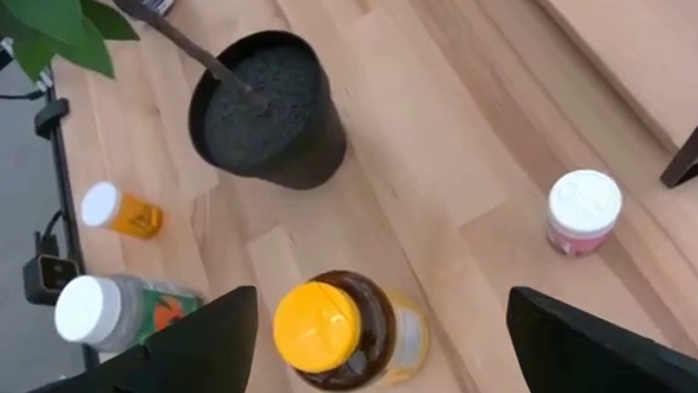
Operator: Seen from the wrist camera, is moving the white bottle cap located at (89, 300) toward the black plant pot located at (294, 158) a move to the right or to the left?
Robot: right
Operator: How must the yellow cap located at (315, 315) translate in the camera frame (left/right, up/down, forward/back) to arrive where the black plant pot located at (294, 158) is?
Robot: left 2.3 cm; up 9.9 cm; forward 10.4 cm
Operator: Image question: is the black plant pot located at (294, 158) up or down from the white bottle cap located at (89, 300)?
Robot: up
